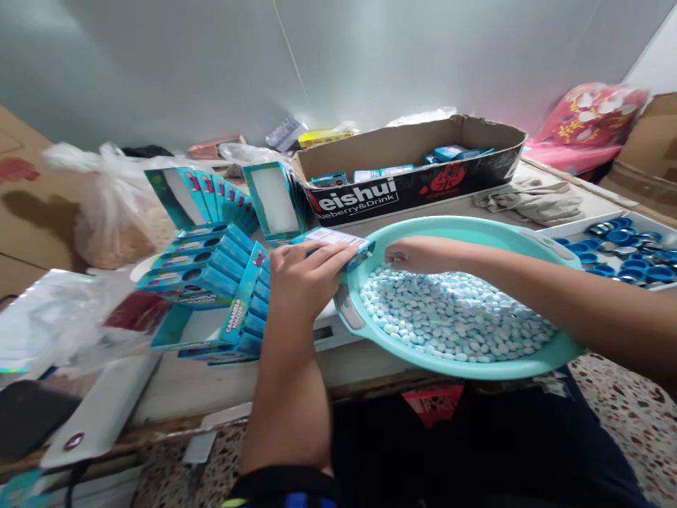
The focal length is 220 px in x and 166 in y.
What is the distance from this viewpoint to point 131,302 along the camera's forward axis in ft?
1.546

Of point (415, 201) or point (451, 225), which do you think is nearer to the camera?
point (451, 225)

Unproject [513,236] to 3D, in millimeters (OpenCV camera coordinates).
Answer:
(272, -35, 317)

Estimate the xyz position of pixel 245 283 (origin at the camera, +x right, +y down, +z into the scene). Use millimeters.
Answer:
(-135, 58, 354)

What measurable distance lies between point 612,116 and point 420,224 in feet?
4.126

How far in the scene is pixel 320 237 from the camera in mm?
330

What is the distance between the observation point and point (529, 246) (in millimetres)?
304

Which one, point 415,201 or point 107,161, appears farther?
point 107,161

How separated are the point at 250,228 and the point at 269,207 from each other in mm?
113

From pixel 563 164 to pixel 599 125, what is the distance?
209 millimetres

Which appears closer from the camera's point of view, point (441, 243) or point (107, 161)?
point (441, 243)

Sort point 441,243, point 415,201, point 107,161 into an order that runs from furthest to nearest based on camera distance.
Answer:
1. point 107,161
2. point 415,201
3. point 441,243

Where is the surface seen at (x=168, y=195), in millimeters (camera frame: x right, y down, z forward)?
(-371, -172, 544)

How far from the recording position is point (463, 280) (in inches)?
13.48

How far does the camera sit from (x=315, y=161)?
69.6 cm

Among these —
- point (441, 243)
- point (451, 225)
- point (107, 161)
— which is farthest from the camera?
point (107, 161)

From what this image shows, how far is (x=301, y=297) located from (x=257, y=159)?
830mm

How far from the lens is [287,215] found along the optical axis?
1.842 ft

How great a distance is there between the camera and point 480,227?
0.341 meters

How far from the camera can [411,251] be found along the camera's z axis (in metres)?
0.293

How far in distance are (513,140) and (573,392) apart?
667 mm

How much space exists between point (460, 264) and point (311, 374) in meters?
0.242

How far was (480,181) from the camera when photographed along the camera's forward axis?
50.6cm
